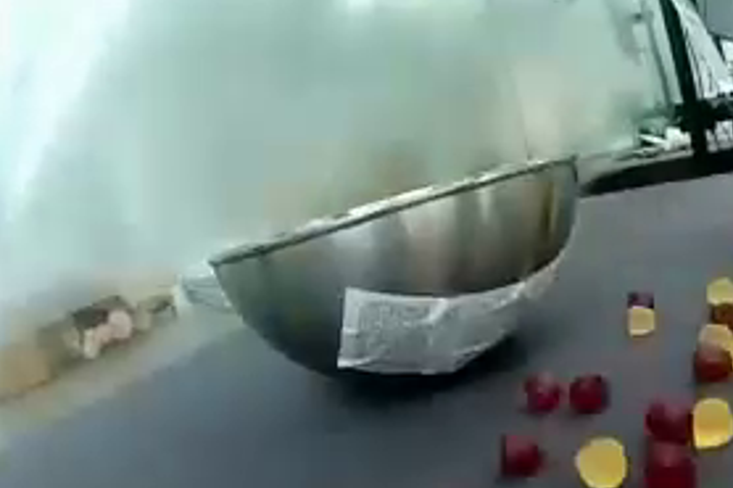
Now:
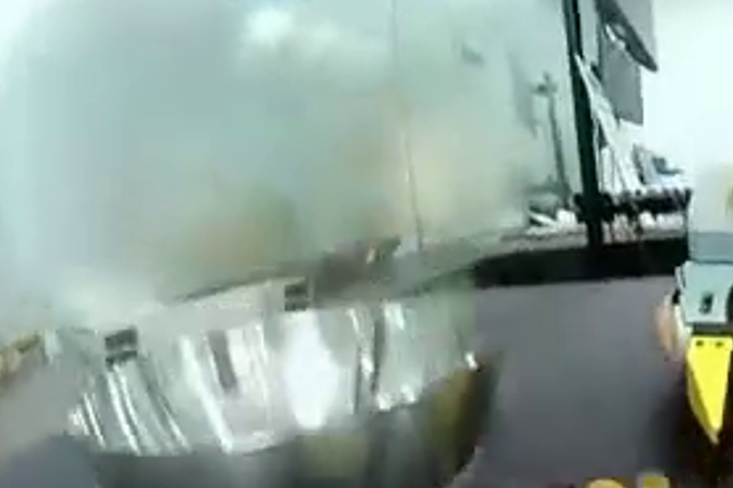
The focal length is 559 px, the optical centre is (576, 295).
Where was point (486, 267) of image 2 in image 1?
[599, 183]
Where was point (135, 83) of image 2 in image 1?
[242, 45]
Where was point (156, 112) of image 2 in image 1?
[266, 67]
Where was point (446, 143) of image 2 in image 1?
[550, 74]
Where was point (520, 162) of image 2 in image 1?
[626, 88]
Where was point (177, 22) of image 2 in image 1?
out of view
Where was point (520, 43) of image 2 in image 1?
out of view
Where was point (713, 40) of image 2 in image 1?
out of view
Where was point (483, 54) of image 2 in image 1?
out of view
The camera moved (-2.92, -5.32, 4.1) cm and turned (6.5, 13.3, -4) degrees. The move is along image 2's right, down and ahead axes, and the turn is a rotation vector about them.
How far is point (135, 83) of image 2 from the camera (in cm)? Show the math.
Match in image 1: (242, 45)
Lens distortion: too large to triangulate
Estimated depth ≈ 46.3 cm
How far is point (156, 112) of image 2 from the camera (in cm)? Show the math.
Match in image 1: (266, 67)
Lens distortion: too large to triangulate
Estimated depth ≈ 50.3 cm
